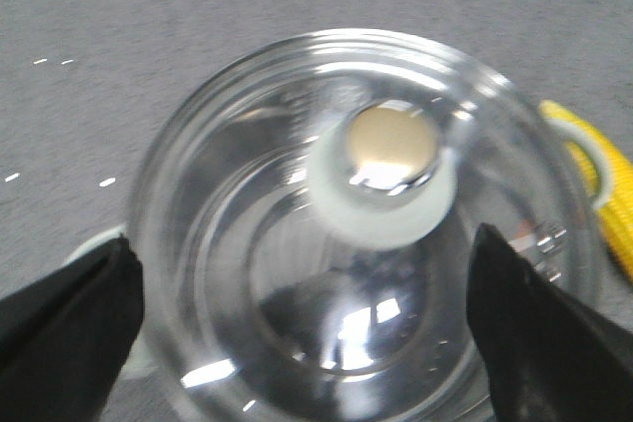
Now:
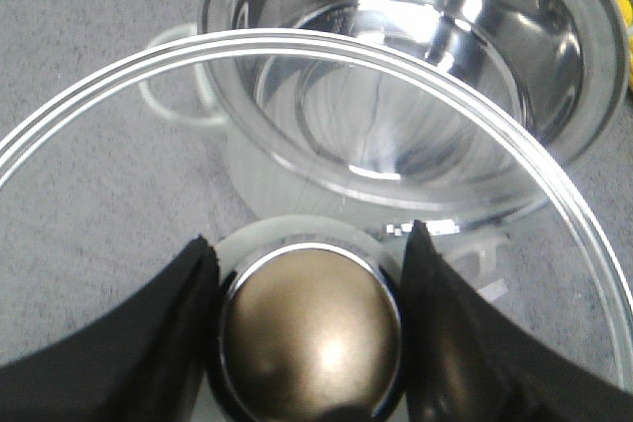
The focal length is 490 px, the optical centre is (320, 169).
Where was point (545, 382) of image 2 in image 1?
on the gripper
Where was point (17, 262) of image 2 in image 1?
out of view
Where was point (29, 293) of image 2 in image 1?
out of view
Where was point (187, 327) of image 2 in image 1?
on the gripper
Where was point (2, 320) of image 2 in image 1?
out of view
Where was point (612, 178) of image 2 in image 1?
hidden
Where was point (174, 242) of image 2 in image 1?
out of view
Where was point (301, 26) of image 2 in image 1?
[251, 181]
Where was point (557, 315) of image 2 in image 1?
out of view
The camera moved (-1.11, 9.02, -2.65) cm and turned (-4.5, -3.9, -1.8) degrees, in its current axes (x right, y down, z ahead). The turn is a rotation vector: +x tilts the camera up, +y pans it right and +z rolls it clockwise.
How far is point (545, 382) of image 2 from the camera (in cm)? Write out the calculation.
In image 1: it moves with the camera, so can't triangulate
Estimated depth ≈ 6.9 cm
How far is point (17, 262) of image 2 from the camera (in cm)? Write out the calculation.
In image 1: out of view, so can't triangulate
Estimated depth ≈ 34.6 cm
